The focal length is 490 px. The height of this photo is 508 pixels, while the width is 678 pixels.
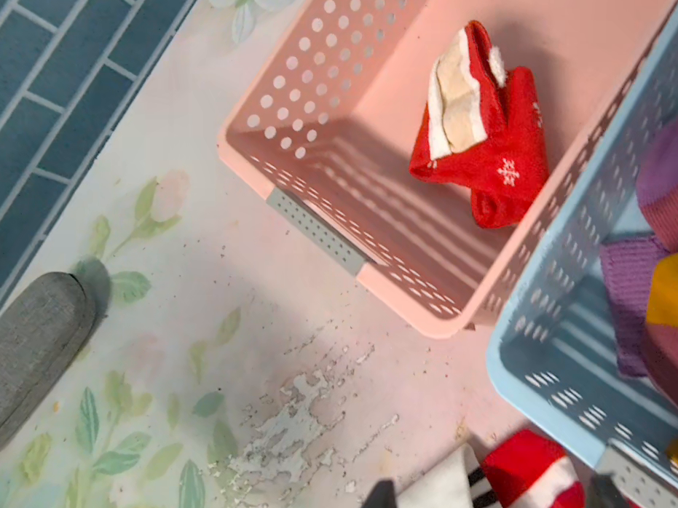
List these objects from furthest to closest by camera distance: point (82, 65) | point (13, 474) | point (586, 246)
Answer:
point (82, 65), point (13, 474), point (586, 246)

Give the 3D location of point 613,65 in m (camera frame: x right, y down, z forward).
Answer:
(0.186, -0.121, 0.296)

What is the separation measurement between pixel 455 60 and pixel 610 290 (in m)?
0.171

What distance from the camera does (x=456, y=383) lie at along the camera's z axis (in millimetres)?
315

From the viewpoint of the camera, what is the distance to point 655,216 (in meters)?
0.253

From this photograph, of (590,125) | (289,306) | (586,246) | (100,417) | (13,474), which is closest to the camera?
(590,125)

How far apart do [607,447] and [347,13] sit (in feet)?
0.990

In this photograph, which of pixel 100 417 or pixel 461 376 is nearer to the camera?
pixel 461 376

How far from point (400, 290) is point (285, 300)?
162 millimetres

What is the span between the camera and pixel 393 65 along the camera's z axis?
38.6cm

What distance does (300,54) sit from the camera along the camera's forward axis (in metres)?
0.346

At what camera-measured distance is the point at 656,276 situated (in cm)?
24.0

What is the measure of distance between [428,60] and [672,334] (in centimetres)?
25.5

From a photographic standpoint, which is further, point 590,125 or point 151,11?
point 151,11

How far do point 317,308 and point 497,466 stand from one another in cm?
16.5

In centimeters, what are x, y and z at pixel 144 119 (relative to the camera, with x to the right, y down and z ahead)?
(-17.6, -12.2, 53.3)

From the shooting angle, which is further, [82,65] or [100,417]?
[82,65]

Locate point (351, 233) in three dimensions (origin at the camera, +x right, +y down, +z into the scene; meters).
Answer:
(0.010, -0.011, 0.300)

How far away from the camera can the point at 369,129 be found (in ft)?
1.268

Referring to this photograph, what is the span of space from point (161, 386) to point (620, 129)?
15.09 inches

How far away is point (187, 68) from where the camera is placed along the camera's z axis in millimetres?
521

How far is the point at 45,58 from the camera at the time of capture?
0.551 metres

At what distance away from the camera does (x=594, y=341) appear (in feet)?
0.881
